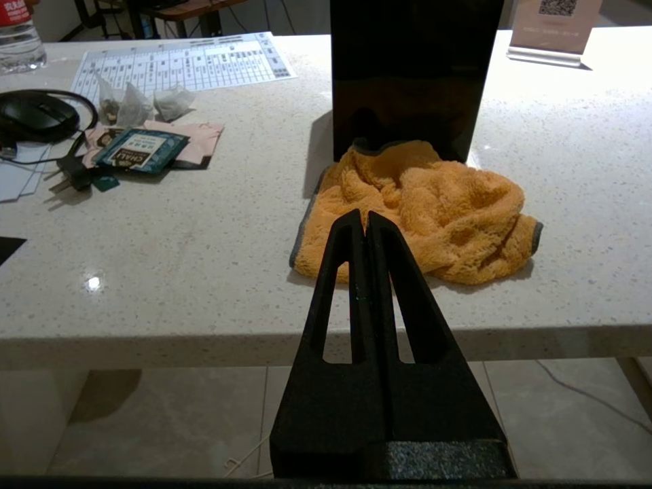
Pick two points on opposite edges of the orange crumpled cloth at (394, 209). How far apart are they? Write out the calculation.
Real size ≈ 17.7 cm
Endpoints: (308, 206), (531, 216)
Apparent size = √((531 − 308)² + (216 − 206)²) = 223 px
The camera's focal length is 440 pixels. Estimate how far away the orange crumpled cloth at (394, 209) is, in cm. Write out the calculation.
Depth = focal length × real size ÷ apparent size = 440 × 17.7 ÷ 223 = 34.9 cm
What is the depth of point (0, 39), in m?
0.615
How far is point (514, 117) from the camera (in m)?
0.514
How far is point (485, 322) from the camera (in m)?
0.292
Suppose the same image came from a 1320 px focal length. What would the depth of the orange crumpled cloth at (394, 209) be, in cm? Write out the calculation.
Depth = focal length × real size ÷ apparent size = 1320 × 17.7 ÷ 223 = 104.8 cm
